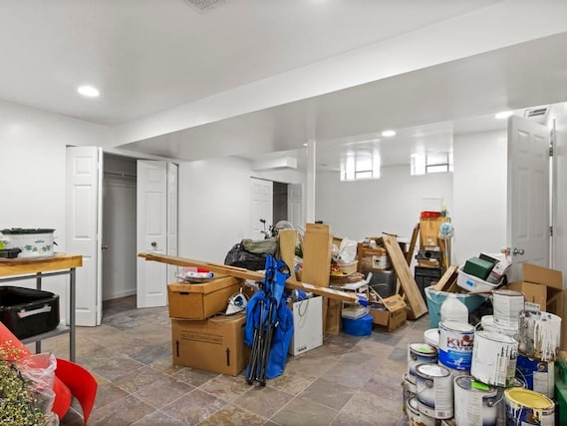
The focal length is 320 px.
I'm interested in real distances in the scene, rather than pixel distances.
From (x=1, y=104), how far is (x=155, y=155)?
1.86m

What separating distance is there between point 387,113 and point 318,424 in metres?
2.54

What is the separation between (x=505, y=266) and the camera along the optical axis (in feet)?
9.95

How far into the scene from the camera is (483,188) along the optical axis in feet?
15.1

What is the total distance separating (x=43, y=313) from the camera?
2.20m

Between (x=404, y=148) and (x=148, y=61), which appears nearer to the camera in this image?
(x=148, y=61)

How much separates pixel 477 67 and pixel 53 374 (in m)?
2.74

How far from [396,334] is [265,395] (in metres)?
1.97

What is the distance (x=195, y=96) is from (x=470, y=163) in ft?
12.9

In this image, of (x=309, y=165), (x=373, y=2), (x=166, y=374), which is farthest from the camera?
(x=309, y=165)

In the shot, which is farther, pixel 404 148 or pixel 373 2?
pixel 404 148

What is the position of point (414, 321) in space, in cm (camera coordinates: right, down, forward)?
(171, 143, 422)

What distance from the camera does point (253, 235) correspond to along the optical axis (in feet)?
21.8

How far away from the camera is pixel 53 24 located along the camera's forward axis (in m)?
1.94

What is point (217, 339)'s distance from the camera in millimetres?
2634

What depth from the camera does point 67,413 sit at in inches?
51.7

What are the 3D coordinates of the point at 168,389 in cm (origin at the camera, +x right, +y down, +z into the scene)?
(-88, 135, 239)

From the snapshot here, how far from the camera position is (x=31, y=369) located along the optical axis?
104 centimetres

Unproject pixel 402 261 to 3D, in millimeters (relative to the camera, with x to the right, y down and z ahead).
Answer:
(1736, 718, 4715)

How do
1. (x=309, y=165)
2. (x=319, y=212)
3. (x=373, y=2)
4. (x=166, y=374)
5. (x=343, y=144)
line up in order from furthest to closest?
(x=319, y=212) > (x=343, y=144) > (x=309, y=165) > (x=166, y=374) > (x=373, y=2)

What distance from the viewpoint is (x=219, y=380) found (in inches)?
99.7

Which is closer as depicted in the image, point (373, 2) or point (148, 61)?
point (373, 2)

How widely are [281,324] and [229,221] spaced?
3.64 meters
